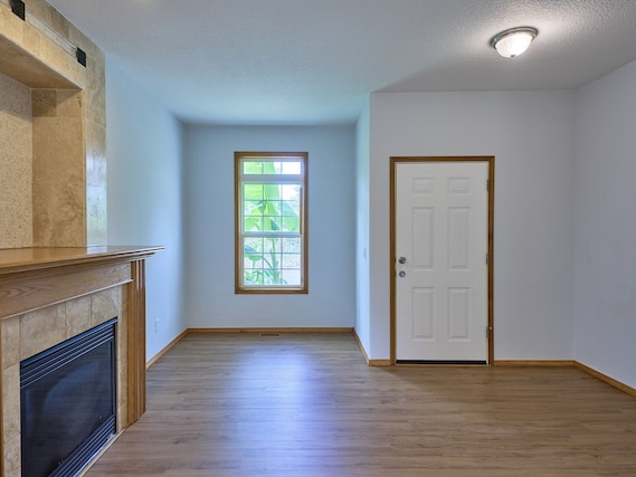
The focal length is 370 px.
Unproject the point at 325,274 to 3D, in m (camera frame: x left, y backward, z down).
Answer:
(-0.10, -4.71, 0.46)

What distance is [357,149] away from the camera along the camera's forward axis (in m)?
4.41

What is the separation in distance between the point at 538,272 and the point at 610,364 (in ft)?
2.98

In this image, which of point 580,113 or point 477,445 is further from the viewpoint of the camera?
point 580,113

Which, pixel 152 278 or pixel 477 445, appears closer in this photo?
pixel 477 445

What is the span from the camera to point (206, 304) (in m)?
4.64

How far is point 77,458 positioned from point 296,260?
3168mm

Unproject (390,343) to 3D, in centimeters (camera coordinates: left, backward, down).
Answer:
(-69, -352, 100)

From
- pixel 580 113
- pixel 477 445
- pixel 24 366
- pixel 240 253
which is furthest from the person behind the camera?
pixel 240 253

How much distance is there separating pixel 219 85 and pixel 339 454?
2972 mm

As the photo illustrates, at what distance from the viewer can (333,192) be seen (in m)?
4.67

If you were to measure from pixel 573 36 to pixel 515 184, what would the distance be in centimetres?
131

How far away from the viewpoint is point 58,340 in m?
1.73

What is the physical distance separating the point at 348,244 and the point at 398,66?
230 centimetres

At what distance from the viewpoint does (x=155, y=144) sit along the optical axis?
359 cm

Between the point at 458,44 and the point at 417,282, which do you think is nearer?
the point at 458,44

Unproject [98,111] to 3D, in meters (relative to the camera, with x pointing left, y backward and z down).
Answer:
(1.54, -2.54, -0.90)

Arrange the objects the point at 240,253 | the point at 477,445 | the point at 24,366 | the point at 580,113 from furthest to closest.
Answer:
the point at 240,253 > the point at 580,113 > the point at 477,445 > the point at 24,366

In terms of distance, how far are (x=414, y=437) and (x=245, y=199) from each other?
3.35 metres

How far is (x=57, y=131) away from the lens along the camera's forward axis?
7.65ft

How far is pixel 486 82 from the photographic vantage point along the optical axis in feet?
10.7

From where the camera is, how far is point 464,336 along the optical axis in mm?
3539

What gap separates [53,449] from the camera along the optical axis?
5.64 feet
